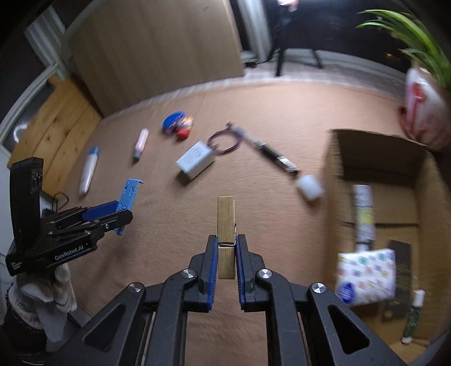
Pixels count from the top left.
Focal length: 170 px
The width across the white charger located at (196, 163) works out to 2.1 in.
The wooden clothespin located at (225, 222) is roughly 0.5 in across.
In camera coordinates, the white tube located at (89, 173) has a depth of 13.2 in.
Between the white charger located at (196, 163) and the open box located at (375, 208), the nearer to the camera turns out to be the open box.
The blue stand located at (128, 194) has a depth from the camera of 8.0 in.
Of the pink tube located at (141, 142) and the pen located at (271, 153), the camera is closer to the pen.
